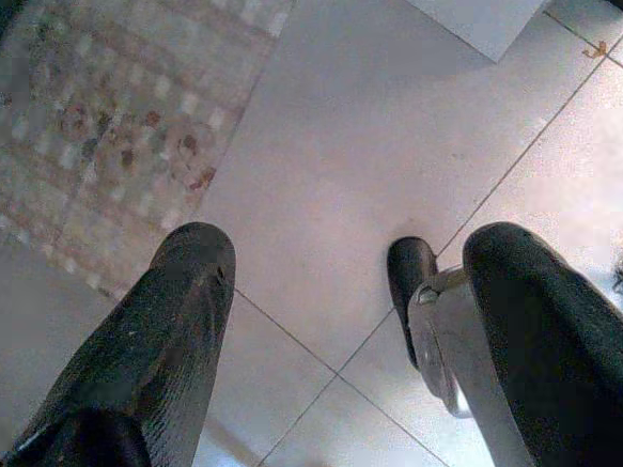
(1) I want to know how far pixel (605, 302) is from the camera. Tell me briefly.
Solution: Maybe 67 millimetres.
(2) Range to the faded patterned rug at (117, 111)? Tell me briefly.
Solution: Somewhere near 675 millimetres.
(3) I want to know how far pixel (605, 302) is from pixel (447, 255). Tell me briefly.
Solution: I'd say 547 millimetres.
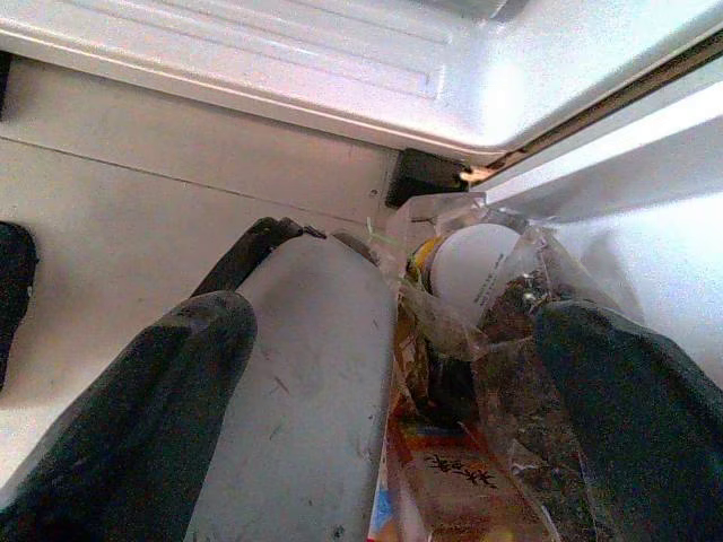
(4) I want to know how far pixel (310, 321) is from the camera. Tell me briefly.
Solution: Maybe 136 millimetres.
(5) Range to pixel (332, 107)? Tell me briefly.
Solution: Somewhere near 418 millimetres.
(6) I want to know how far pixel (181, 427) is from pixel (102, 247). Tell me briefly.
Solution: I'd say 503 millimetres.
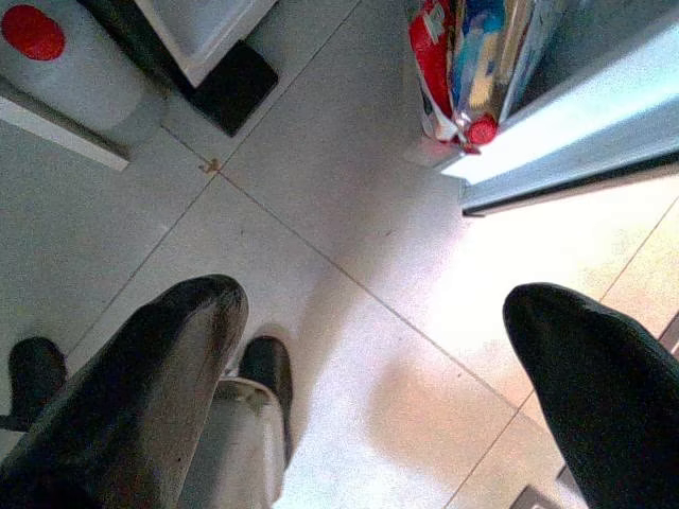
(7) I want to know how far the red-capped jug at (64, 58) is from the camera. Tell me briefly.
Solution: Maybe 384 millimetres.
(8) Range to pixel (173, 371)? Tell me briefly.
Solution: Somewhere near 68 millimetres.
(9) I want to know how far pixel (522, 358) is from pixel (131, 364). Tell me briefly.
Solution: I'd say 81 millimetres.
